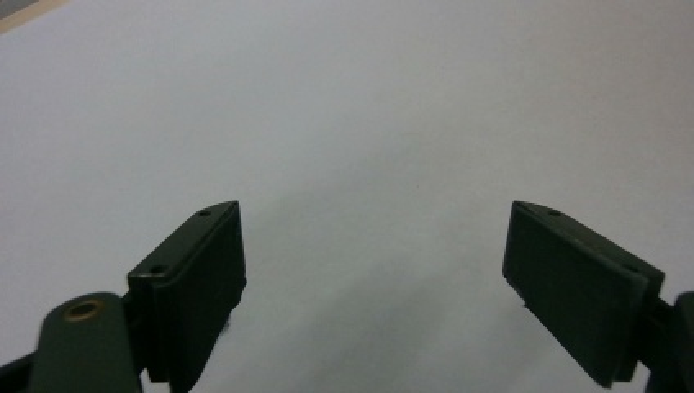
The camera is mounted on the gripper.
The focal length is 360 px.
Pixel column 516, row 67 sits 7 in from the camera.
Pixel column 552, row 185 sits 6 in from the camera.
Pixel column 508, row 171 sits 6 in from the camera.
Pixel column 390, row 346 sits 5 in from the camera.
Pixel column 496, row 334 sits 5 in from the camera.
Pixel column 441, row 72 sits 8 in from the camera.
